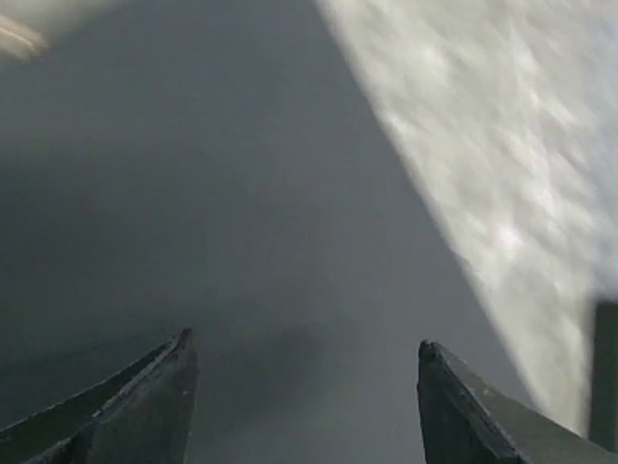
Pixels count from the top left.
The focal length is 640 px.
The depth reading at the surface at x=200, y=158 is 6.9 in.
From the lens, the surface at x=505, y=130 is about 12.9 in away.
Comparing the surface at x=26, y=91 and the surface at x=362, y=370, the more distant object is the surface at x=362, y=370.
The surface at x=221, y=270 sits 7.0 in from the camera.
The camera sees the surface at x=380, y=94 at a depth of 10.9 in.
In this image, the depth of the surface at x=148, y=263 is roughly 6.5 in.
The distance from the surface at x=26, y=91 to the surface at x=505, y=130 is 9.6 in.
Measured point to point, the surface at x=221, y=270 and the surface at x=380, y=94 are 5.2 in apart.
